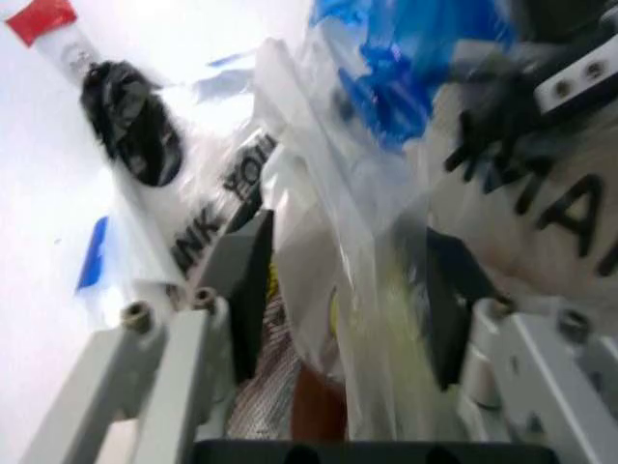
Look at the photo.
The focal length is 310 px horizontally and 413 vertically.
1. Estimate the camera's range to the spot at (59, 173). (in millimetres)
About 345 mm.
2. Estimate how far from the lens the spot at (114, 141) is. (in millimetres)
About 347 mm.
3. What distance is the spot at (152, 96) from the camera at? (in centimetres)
About 36.2 cm.
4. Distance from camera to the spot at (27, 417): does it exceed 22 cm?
Yes.
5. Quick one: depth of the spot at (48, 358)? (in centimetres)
About 33.8 cm.
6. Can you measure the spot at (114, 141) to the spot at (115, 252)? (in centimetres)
About 10.4 cm.
